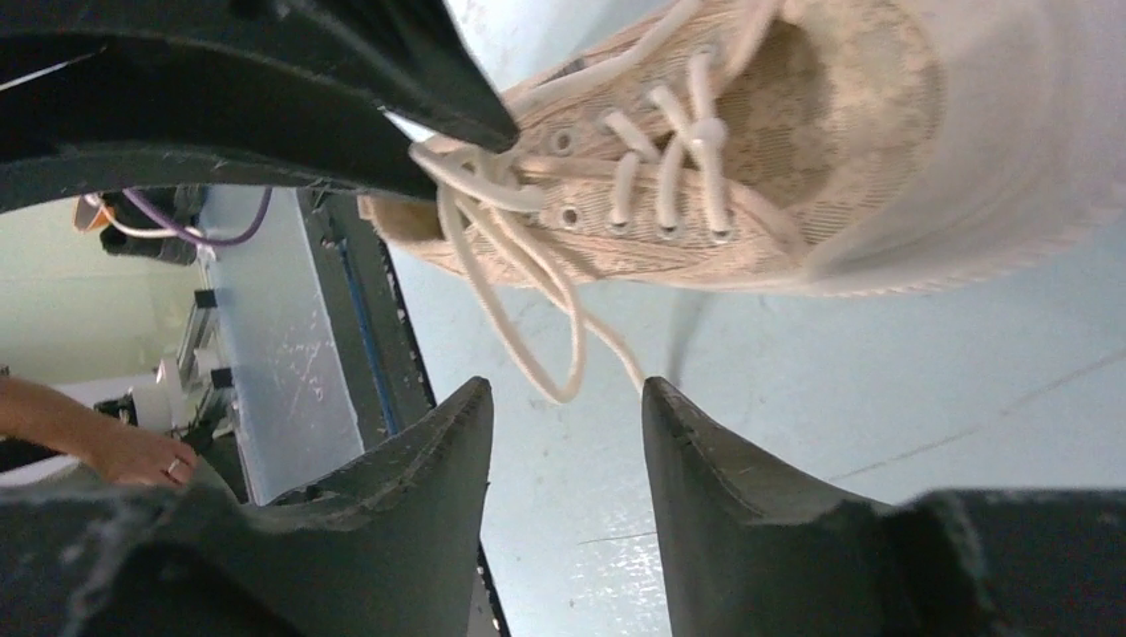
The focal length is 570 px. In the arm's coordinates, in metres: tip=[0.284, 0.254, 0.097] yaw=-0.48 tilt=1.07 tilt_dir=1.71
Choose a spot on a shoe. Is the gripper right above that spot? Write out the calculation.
Shoe: pixel (796, 146)
Where the gripper would land: (748, 351)
Error right in the image ≈ 0.035 m
Error up in the image ≈ 0.063 m
Image right, in the arm's axes = (cos(yaw), sin(yaw)) = (cos(-0.48), sin(-0.48)) = (0.887, -0.462)
Image up, in the arm's axes = (-sin(yaw), cos(yaw)) = (0.462, 0.887)
Move = error right × image right + error up × image up = 0.035 × (0.887, -0.462) + 0.063 × (0.462, 0.887) = (0.060, 0.040) m
Target = tip + move = (0.284, 0.254) + (0.060, 0.040) = (0.344, 0.294) m
Length of the move = √(0.060² + 0.040²) = 0.072 m
Lined up (within 0.02 m)? 0.072 ≥ 0.02, so no
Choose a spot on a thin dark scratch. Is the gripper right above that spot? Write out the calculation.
Thin dark scratch: pixel (1061, 384)
Where the gripper would land: (748, 351)
Error right in the image ≈ 0.089 m
Error up in the image ≈ 0.000 m
Image right, in the arm's axes = (cos(yaw), sin(yaw)) = (cos(-0.48), sin(-0.48)) = (0.887, -0.462)
Image up, in the arm's axes = (-sin(yaw), cos(yaw)) = (0.462, 0.887)
Move = error right × image right + error up × image up = 0.089 × (0.887, -0.462) + 0.000 × (0.462, 0.887) = (0.079, -0.041) m
Target = tip + move = (0.284, 0.254) + (0.079, -0.041) = (0.363, 0.213) m
Length of the move = √(0.079² + (-0.041)²) = 0.089 m
Lined up (within 0.02 m)? 0.089 ≥ 0.02, so no
